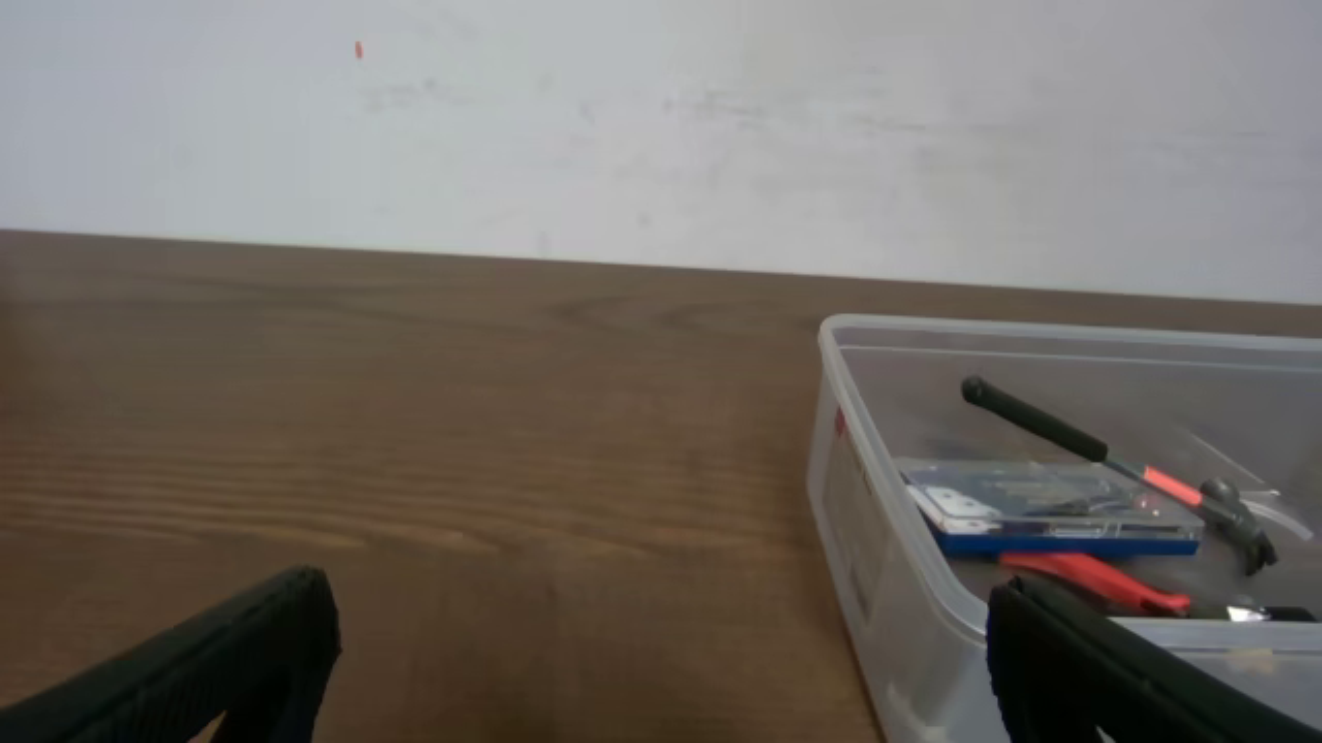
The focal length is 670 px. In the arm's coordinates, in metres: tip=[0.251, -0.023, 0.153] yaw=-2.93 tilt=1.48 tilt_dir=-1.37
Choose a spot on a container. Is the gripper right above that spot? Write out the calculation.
Container: at (1201, 401)
Spot straight below the gripper: below the picture
Gap right in the picture ≈ 0.307 m
Gap up in the picture ≈ 0.243 m
Picture right, in the arm's axes = (cos(yaw), sin(yaw)) = (cos(-2.93), sin(-2.93)) = (-0.978, -0.210)
Picture up, in the arm's axes = (-sin(yaw), cos(yaw)) = (0.210, -0.978)
Move = gap right * picture right + gap up * picture up = 0.307 * (-0.978, -0.210) + 0.243 * (0.210, -0.978) = (-0.249, -0.302) m
Goal = tip + move = (0.251, -0.023) + (-0.249, -0.302) = (0.002, -0.325) m
Distance to move = sqrt((-0.249)^2 + (-0.302)^2) = 0.391 m
Lined up (within 0.02 m)? 0.391 >= 0.02, so no
